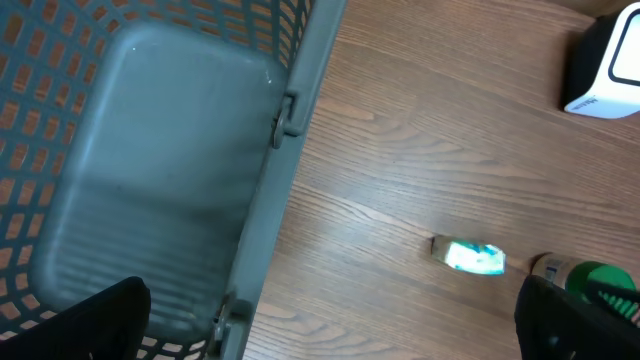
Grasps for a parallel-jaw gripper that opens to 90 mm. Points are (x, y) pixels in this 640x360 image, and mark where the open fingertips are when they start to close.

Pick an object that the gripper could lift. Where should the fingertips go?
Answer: [[461, 276], [468, 233]]

